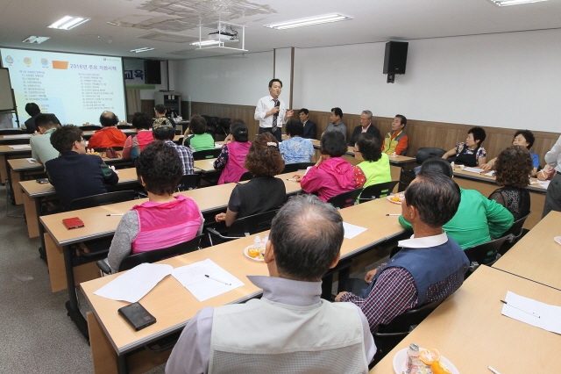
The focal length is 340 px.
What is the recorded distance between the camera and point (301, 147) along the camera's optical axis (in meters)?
4.80

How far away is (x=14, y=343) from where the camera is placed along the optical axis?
230cm

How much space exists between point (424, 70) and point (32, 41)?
833 cm

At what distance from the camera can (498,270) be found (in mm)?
1926

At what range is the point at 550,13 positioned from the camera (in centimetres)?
407

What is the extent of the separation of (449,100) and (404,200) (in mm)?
5358

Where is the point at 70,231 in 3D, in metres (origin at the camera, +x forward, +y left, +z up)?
(2.19, 1.34, -0.28)

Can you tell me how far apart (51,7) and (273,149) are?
418 cm

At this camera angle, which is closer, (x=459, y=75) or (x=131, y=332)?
(x=131, y=332)

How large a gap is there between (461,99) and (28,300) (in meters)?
6.52

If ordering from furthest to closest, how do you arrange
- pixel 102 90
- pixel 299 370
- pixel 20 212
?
pixel 102 90
pixel 20 212
pixel 299 370

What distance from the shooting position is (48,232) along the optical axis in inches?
88.2

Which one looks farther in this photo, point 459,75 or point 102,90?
point 102,90

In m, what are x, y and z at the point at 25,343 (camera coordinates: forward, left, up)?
(2.31, 1.72, -1.06)

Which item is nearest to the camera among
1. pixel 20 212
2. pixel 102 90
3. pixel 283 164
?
pixel 283 164

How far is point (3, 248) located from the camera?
3.62 metres

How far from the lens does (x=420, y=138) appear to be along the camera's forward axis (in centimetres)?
650

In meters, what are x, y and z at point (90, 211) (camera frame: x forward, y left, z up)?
(2.58, 1.43, -0.18)

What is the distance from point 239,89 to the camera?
10.1 meters

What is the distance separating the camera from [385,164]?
3.68m

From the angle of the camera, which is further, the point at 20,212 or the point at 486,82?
the point at 486,82

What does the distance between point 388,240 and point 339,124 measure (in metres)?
5.08

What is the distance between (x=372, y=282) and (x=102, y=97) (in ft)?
31.6
